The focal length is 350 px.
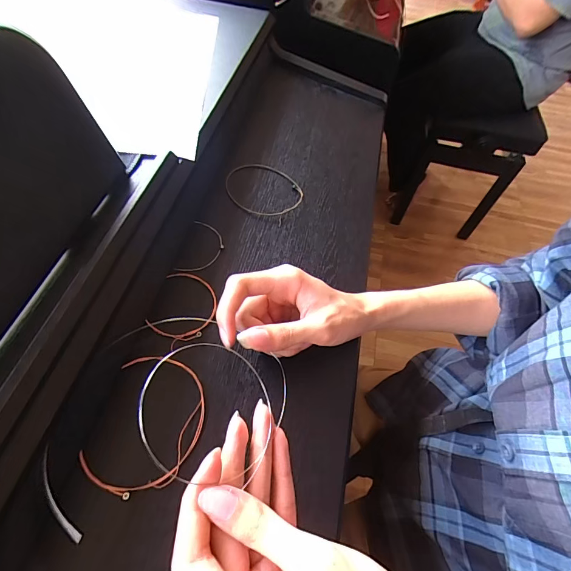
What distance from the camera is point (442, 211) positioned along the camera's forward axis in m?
1.472

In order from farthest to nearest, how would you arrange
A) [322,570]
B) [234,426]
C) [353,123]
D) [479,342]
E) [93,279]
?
1. [353,123]
2. [479,342]
3. [93,279]
4. [234,426]
5. [322,570]

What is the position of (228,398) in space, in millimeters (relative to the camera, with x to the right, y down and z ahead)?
(-47, 93, 285)

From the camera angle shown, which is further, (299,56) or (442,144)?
(442,144)

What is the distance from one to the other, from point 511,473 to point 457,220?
1.350 metres

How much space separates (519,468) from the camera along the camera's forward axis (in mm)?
249

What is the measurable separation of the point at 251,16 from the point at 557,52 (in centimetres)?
88.1

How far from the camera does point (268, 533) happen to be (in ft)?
0.542

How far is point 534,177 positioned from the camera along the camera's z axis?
160.5cm

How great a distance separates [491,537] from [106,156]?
0.487 meters

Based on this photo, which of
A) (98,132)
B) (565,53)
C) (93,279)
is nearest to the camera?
(93,279)

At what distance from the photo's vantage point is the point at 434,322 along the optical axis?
33.9cm

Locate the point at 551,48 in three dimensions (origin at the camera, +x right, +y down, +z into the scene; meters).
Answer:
(0.689, -0.613, 0.894)

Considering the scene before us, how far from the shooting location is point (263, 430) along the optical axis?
20.1 centimetres

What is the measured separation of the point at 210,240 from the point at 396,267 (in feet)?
3.522

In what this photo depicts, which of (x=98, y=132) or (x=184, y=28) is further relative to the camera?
(x=184, y=28)

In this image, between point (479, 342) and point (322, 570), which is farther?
point (479, 342)

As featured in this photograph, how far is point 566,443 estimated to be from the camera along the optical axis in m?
0.229

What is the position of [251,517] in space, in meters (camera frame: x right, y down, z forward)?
(-0.017, 0.113, 0.168)

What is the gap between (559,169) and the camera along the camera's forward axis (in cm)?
165.6

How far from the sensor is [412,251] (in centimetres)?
135.0

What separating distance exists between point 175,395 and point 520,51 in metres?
1.225

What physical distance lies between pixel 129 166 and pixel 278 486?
29.0cm
